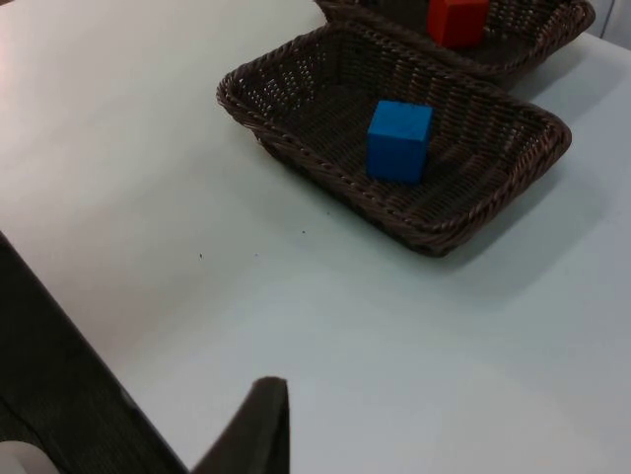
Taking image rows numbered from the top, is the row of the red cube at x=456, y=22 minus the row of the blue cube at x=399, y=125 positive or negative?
negative
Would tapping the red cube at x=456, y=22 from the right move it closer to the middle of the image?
yes
